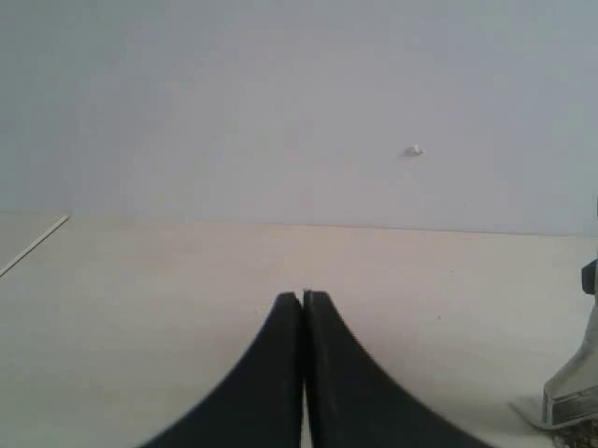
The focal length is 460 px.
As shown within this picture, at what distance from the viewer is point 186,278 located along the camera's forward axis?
564 millimetres

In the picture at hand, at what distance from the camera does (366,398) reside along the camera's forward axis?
0.071m

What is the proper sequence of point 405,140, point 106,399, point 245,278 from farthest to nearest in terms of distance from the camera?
point 405,140 → point 245,278 → point 106,399

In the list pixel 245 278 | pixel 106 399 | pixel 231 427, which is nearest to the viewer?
pixel 231 427

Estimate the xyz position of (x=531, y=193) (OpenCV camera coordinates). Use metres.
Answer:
(0.333, -0.014, 0.660)

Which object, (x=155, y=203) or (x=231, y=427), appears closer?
(x=231, y=427)

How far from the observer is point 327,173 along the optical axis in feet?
2.160

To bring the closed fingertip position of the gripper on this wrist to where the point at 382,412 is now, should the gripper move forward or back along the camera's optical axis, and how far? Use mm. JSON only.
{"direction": "back", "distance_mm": 53}

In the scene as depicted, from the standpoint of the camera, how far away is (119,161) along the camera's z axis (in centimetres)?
66.4

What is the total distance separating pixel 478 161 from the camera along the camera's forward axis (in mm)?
640

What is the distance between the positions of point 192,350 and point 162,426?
0.087 metres

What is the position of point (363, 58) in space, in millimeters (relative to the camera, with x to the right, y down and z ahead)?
(83, -182, 580)

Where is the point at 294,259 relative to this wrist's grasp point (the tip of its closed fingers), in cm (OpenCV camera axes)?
(-0.5, 4.3, 49.4)

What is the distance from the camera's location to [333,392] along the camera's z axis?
7.3 cm

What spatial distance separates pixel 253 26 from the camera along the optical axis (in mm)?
567

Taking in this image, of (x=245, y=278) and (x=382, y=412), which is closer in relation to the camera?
(x=382, y=412)

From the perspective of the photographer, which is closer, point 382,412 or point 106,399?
point 382,412

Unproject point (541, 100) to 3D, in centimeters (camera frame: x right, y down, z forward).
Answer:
(31.3, -13.2, 59.6)

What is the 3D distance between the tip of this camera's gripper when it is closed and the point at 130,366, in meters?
0.361

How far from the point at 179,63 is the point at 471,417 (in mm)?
508

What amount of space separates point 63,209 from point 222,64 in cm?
34.1

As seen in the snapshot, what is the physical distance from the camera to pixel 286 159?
2.136 feet

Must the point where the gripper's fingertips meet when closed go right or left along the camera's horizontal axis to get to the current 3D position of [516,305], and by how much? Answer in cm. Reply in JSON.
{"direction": "right", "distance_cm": 24.8}

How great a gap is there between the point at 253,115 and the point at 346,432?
1.916 feet

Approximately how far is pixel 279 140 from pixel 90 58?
0.264m

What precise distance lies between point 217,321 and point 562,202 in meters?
0.512

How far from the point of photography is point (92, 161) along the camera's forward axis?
666 millimetres
